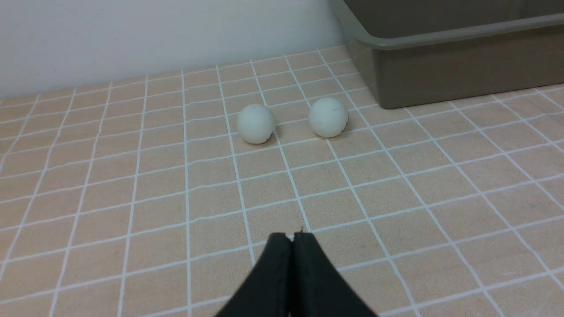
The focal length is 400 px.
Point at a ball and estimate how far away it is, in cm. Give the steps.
Pixel: (255, 118)
Opposite edges: (256, 104), (256, 143)
Apparent span = 143 − 104 = 39 px
True span ≈ 3.8 cm
Depth = focal length × true span ÷ apparent span = 400 × 3.8 ÷ 39 = 39.0 cm
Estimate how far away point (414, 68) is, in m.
0.385
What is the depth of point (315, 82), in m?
0.486
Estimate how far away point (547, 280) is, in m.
0.258
